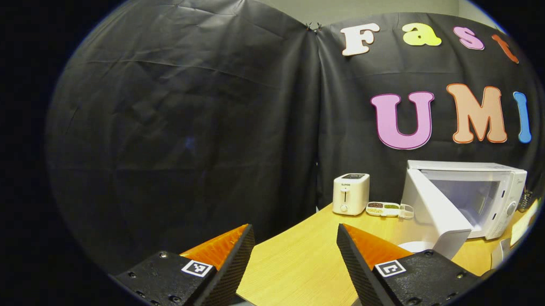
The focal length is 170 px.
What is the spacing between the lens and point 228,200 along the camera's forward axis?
0.574 meters

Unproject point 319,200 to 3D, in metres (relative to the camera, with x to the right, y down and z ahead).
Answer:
(0.265, 0.318, 0.937)

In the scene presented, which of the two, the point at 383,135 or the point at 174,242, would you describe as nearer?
the point at 174,242

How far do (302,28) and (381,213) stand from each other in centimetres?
136.6

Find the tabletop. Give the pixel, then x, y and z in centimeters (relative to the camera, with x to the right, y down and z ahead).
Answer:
[301, 271], at (5.0, 28.9, 28.1)

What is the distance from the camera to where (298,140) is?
2.696ft

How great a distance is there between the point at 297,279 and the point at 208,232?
1.237ft

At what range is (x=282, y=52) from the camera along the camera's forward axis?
2.473 ft

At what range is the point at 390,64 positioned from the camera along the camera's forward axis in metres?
0.604

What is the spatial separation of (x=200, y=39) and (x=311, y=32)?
93.7 cm

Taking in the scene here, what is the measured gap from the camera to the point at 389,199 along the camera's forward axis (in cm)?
66.3

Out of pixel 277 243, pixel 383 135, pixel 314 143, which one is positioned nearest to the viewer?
pixel 277 243

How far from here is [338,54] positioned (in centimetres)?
86.0

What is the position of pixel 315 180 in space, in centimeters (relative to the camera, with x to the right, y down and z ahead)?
(23.5, 17.7, 91.6)

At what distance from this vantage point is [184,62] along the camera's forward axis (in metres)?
0.456

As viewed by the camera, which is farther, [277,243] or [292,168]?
[292,168]

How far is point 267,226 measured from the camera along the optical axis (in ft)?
2.203

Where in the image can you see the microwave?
(481, 196)

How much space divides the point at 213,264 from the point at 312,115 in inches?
35.20
